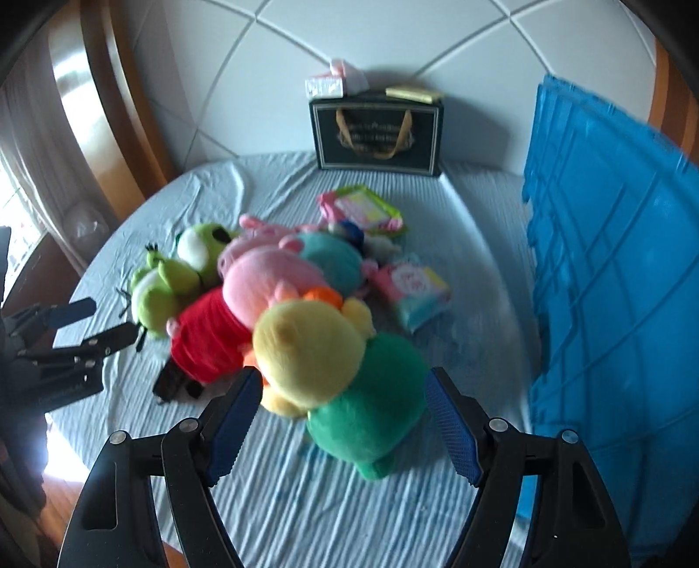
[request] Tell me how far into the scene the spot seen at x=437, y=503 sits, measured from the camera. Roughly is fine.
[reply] Around 0.21 metres.
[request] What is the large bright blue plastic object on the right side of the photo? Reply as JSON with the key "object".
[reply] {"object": "plastic crate"}
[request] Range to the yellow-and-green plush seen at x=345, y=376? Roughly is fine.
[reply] The yellow-and-green plush seen at x=345, y=376 sits about 0.20 metres away.
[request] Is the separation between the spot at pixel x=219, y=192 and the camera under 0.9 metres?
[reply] yes
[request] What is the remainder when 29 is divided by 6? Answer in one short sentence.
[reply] The remainder is 5.
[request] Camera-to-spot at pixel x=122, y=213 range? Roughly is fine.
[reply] Looks like 0.83 metres.
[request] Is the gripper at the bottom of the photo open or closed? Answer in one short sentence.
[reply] The gripper is open.
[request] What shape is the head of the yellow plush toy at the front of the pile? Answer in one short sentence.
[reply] The yellow plush toy's head is round.
